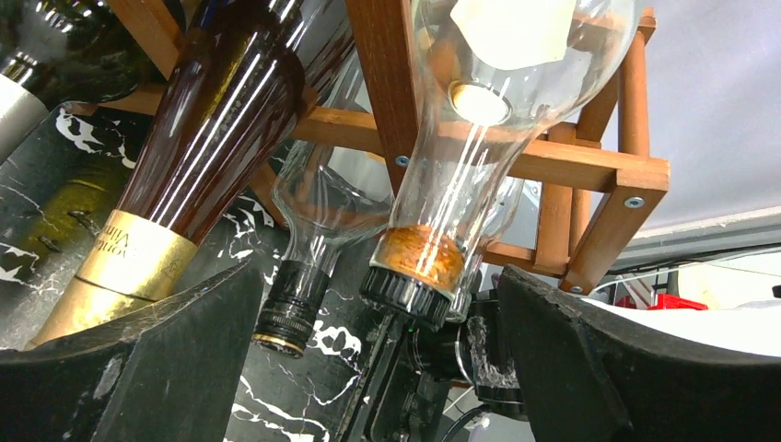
Is the dark bottle at pixel (269, 46) on the gripper's right or left side? Reply in plain English. That's left.
Straight-line distance, gripper fingertips to the wine rack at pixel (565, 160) (cm)? Reply in plain English. Something like 10.0 centimetres.
How much more forward travel do the fingers need to be level with the dark bottle at pixel (269, 46) (cm)? Reply in plain English. 7.8 centimetres or so.
